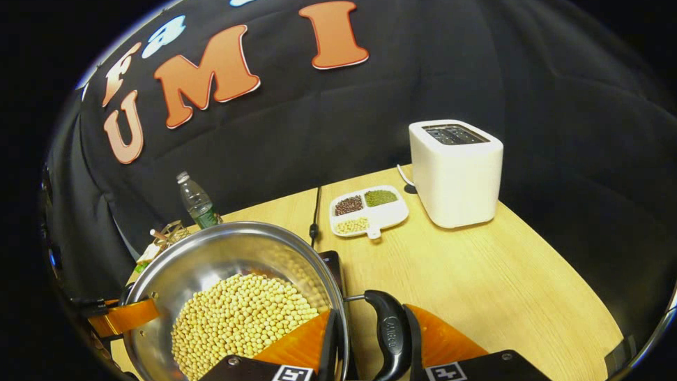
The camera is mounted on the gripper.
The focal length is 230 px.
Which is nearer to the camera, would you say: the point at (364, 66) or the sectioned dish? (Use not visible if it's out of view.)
The sectioned dish

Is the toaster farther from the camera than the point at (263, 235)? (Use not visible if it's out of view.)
Yep

